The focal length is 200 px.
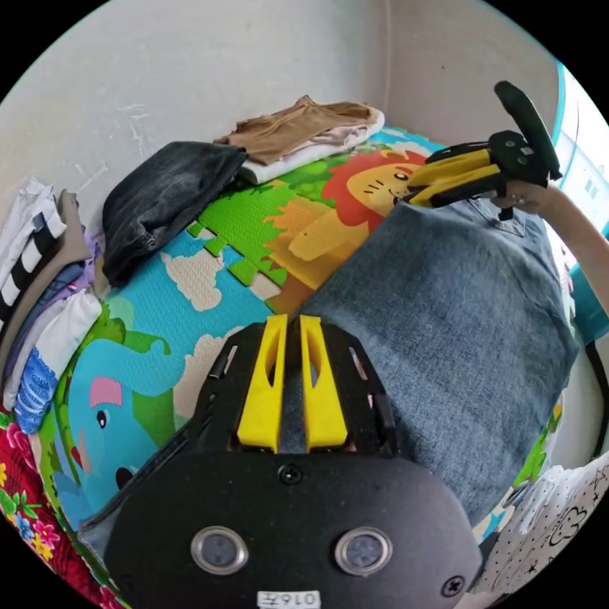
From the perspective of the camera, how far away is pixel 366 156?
0.434m

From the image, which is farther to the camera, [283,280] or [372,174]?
[372,174]

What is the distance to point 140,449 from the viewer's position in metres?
0.165

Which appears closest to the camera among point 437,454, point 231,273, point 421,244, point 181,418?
point 437,454

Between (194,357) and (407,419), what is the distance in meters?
0.244

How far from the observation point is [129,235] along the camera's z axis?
235 mm

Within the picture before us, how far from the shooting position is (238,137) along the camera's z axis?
443 mm

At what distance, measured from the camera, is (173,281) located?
28.7 centimetres

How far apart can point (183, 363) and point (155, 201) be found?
0.906 feet

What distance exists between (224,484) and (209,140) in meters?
0.793

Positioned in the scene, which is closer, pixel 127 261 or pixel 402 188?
pixel 127 261

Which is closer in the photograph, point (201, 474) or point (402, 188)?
point (201, 474)

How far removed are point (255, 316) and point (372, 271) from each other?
5.89 inches

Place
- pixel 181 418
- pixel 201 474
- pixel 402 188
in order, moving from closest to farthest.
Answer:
1. pixel 201 474
2. pixel 181 418
3. pixel 402 188

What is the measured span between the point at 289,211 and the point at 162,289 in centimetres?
25.3

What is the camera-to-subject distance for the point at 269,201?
357 millimetres

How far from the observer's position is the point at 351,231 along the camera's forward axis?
0.301m

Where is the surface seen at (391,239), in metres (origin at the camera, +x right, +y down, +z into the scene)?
(0.112, -0.084, 0.242)

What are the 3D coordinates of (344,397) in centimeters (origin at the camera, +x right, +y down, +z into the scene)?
(1.6, 3.6, 7.3)

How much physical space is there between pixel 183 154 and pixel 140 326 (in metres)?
0.415

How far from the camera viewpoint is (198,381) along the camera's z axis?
212mm

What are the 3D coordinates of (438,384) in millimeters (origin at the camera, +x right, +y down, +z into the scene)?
(117, 68, 146)

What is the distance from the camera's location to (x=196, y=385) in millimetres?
210
